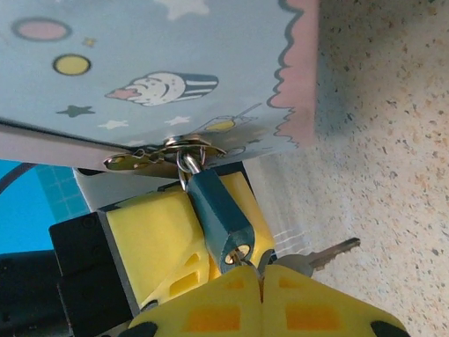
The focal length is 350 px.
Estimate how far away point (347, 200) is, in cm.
22.3
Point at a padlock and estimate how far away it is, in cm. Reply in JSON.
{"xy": [227, 229], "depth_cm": 9.3}
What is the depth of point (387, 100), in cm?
14.0
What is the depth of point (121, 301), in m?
0.156
